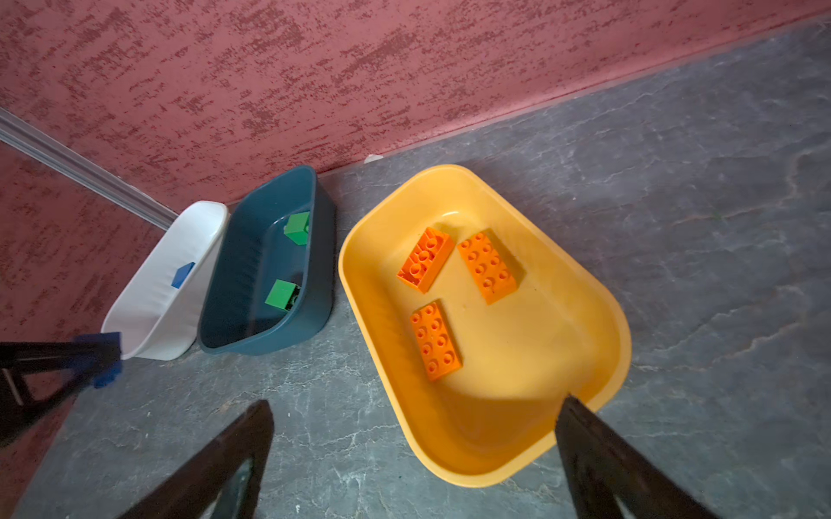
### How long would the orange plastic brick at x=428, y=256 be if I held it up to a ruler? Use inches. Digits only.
2.6

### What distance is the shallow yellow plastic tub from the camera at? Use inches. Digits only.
9.7

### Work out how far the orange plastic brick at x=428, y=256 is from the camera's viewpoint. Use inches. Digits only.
12.3

